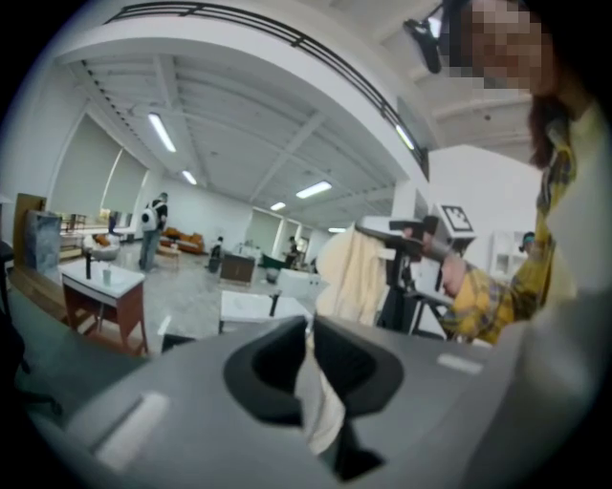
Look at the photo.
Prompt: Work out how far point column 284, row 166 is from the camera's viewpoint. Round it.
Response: 2.8 m

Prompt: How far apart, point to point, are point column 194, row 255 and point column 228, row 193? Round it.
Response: 2.5 m

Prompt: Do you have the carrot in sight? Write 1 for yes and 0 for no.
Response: 0

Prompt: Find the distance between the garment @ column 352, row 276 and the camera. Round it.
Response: 0.2 m

